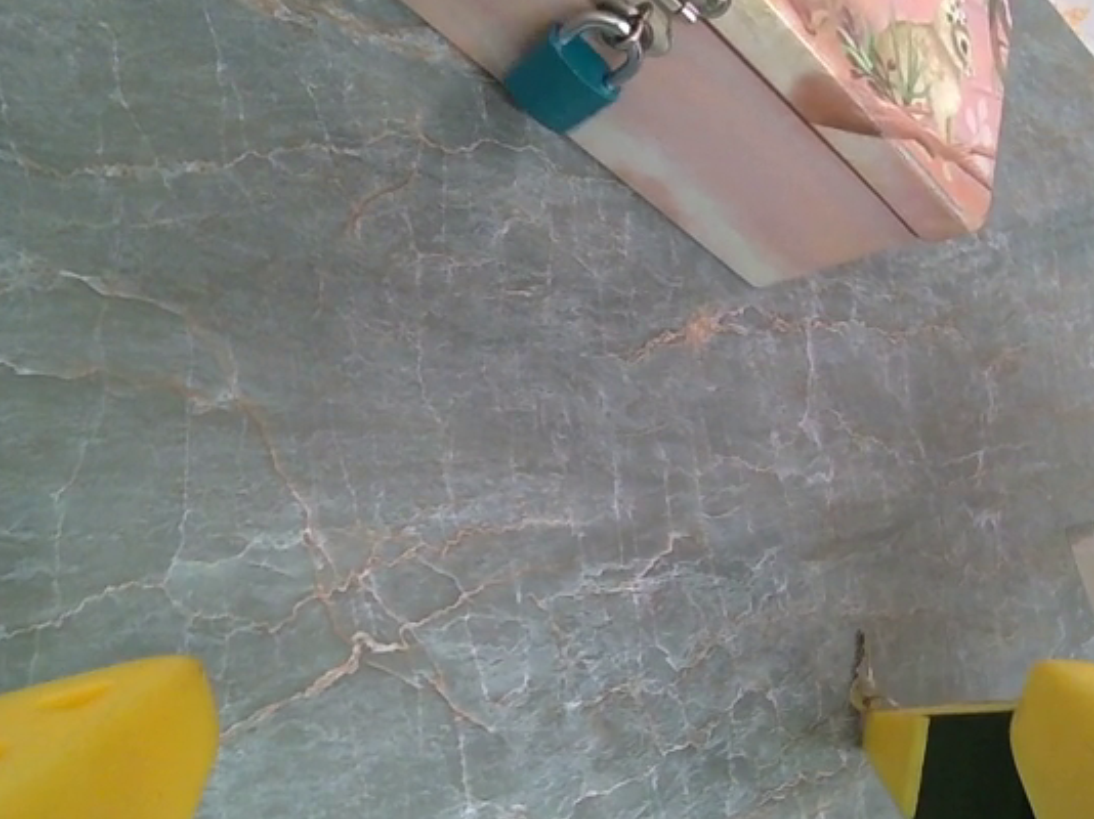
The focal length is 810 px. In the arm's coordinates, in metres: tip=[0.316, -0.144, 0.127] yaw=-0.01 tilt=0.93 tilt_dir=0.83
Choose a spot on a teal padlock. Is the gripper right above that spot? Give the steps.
Teal padlock: pixel (566, 76)
Where the gripper would land: (276, 629)
Error right in the image ≈ 0.054 m
Error up in the image ≈ 0.142 m
Image right, in the arm's axes = (cos(yaw), sin(yaw)) = (cos(-0.01), sin(-0.01)) = (1.000, -0.010)
Image up, in the arm's axes = (-sin(yaw), cos(yaw)) = (0.010, 1.000)
Move = error right × image right + error up × image up = 0.054 × (1.000, -0.010) + 0.142 × (0.010, 1.000) = (0.055, 0.141) m
Target = tip + move = (0.316, -0.144) + (0.055, 0.141) = (0.371, -0.003) m
Length of the move = √(0.055² + 0.141²) = 0.151 m
Lined up (within 0.02 m)? 0.151 ≥ 0.02, so no
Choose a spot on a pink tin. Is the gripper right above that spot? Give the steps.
Pink tin: pixel (859, 91)
Where the gripper would land: (276, 629)
Error right in the image ≈ 0.108 m
Error up in the image ≈ 0.132 m
Image right, in the arm's axes = (cos(yaw), sin(yaw)) = (cos(-0.01), sin(-0.01)) = (1.000, -0.010)
Image up, in the arm's axes = (-sin(yaw), cos(yaw)) = (0.010, 1.000)
Move = error right × image right + error up × image up = 0.108 × (1.000, -0.010) + 0.132 × (0.010, 1.000) = (0.109, 0.131) m
Target = tip + move = (0.316, -0.144) + (0.109, 0.131) = (0.425, -0.013) m
Length of the move = √(0.109² + 0.131²) = 0.170 m
Lined up (within 0.02 m)? 0.170 ≥ 0.02, so no
